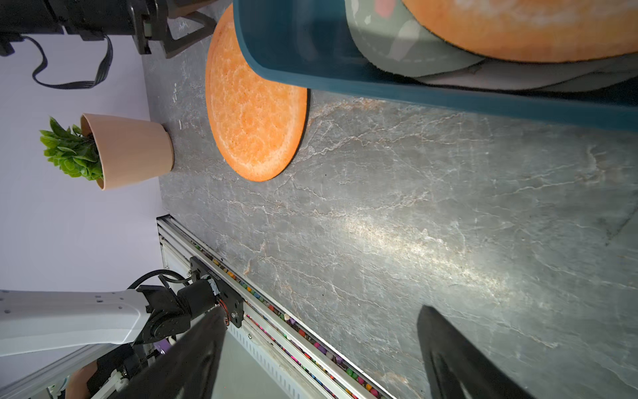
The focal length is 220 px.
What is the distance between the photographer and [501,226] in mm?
164

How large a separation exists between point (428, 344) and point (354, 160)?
0.529 ft

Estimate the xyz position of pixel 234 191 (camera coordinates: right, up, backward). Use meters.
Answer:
(-0.137, 0.007, -0.363)

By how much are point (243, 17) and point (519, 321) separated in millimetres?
318

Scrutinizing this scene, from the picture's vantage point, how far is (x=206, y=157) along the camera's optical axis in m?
0.395

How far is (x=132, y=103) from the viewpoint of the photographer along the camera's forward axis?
1.716 feet

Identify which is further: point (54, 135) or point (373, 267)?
point (54, 135)

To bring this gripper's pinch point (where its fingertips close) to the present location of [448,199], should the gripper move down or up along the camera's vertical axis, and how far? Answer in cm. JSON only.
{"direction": "up", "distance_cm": 4.8}

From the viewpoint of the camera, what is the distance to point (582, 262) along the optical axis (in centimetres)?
14.3

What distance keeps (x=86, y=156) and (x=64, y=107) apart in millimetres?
191

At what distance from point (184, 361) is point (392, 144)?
191 millimetres

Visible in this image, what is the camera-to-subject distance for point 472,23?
0.398 feet

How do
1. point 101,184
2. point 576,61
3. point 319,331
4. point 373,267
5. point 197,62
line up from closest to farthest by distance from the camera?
point 576,61 < point 373,267 < point 319,331 < point 197,62 < point 101,184

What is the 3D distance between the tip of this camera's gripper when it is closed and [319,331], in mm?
250

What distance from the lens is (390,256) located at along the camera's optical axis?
22.2cm

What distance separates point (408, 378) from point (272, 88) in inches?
13.31

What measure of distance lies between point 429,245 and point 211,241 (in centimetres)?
41.1

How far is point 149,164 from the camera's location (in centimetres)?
44.7

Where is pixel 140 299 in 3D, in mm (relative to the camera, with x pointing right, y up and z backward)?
(-300, -162, -375)

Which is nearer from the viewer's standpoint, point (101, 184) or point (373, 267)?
point (373, 267)

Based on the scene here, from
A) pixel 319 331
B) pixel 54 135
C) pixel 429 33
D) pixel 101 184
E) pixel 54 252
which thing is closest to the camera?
pixel 429 33

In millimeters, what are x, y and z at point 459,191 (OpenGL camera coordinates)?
(111, 3, -175)

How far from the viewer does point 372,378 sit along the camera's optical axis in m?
0.271

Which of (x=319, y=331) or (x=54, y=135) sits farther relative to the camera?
(x=54, y=135)

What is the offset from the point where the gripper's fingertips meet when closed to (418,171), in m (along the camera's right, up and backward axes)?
(0.084, 0.070, -0.095)

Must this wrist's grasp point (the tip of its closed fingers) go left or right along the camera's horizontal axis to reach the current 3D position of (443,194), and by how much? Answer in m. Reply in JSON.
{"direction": "right", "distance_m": 0.101}

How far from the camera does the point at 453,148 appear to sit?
0.172 metres
